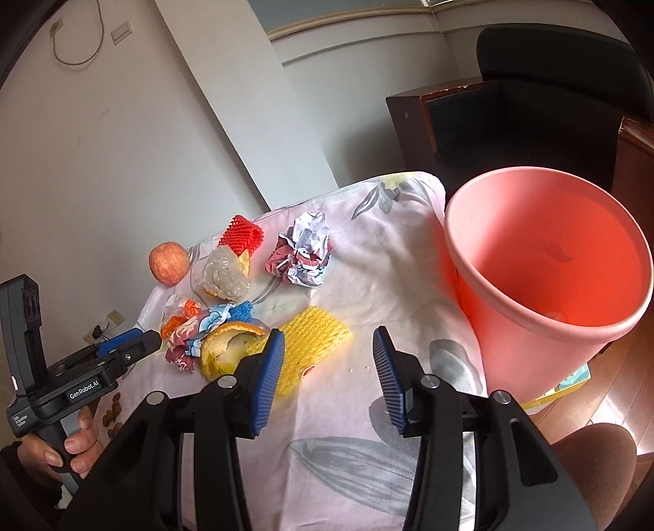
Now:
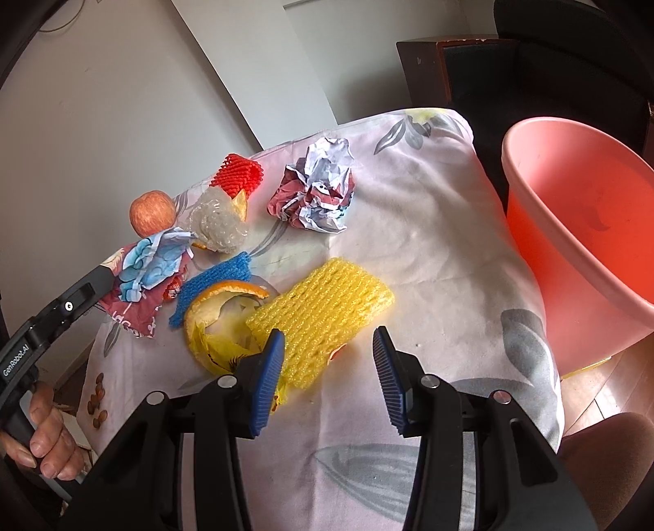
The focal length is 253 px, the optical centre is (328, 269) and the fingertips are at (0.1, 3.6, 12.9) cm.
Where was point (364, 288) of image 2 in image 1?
[329, 327]
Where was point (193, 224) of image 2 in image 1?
[207, 276]
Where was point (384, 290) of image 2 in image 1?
[344, 329]
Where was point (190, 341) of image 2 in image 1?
[204, 365]
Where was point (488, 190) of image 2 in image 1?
[435, 247]
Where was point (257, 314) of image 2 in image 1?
[255, 345]
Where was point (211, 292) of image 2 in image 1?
[222, 329]
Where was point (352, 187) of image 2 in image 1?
[330, 250]
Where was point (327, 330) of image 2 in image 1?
[301, 355]
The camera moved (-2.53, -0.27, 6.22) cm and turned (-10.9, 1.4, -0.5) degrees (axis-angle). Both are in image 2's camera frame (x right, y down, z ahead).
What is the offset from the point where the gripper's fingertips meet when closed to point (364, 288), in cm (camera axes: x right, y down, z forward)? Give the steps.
Match in image 1: (329, 327)
Lens distortion: small
Without the rotation = (329, 327) rotated by (10.9, -1.4, 0.5) degrees = (323, 278)
Shift in x = 323 - 364 = -41 px
Pixels from centre = 323 - 328 = -5 px
Depth = (focal length * move right - pixels from centre * move ahead) / shift = (253 * (-2.53) - (-5) * 6.22) / (-41) = (-640.09 - (-31.1)) / (-41) = -608.99 / (-41) = 14.9 cm
Right of the camera = (x - centre x) * depth / focal length = (364 - 328) * 14.9 / 253 = 2.1 cm
Down from the camera = (y - centre y) * depth / focal length = (288 - 269) * 14.9 / 253 = 1.1 cm
Offset = (right, down, depth) - fingertips = (2.1, 1.1, 14.9) - (0.1, 3.6, 12.9) = (2.0, -2.5, 2.0) cm
Is that point where the fingertips would close? no
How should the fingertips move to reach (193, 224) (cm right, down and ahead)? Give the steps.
Match in image 1: (207, 276)
Lens distortion: too large to triangulate
Estimated depth ≈ 22.1 cm
Right of the camera ≈ -13.3 cm
Down from the camera ≈ -4.4 cm
Offset = (right, down, depth) - fingertips = (-13.3, -4.4, 22.1) - (0.1, 3.6, 12.9) = (-13.4, -8.0, 9.2) cm
Is that point where the fingertips would close? no
